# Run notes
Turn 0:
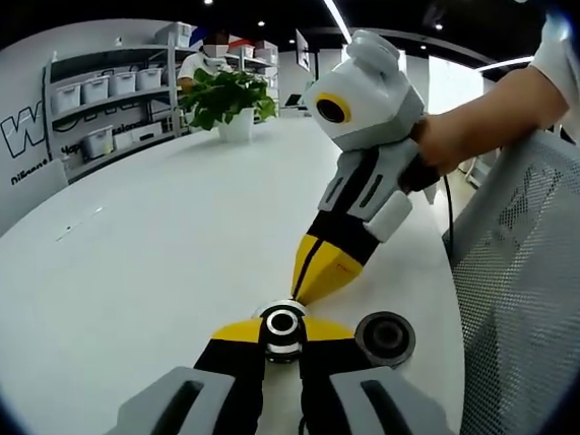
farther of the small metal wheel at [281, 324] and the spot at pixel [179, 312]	spot at pixel [179, 312]
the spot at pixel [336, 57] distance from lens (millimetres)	4475
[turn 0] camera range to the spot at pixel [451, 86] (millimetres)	3548
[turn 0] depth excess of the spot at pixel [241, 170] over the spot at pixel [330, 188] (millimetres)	285
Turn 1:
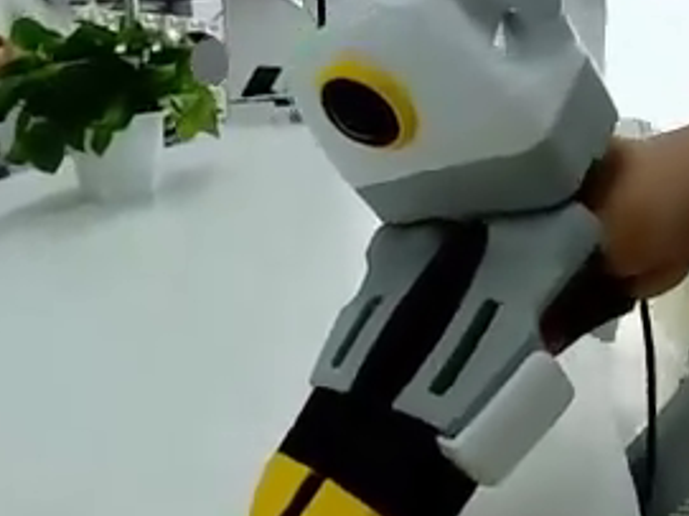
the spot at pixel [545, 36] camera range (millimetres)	124
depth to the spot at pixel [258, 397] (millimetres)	282
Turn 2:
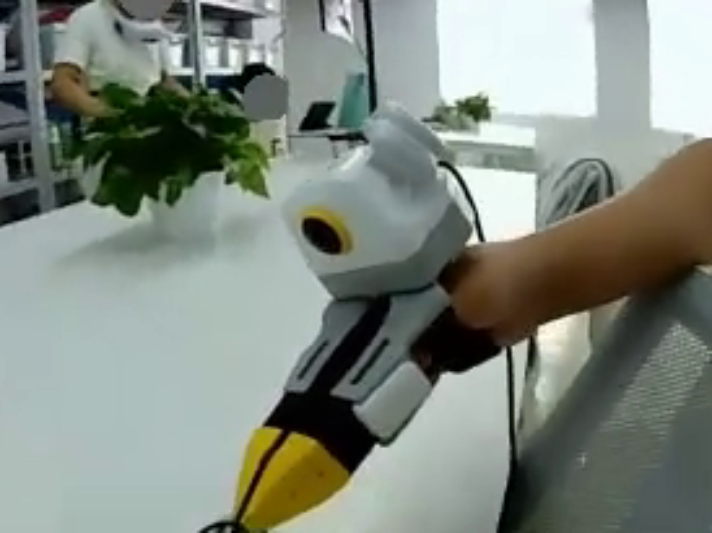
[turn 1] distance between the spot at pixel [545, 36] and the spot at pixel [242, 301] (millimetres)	323
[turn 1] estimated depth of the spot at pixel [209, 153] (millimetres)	1203
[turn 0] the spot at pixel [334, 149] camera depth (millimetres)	596
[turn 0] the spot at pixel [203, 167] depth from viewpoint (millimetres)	498
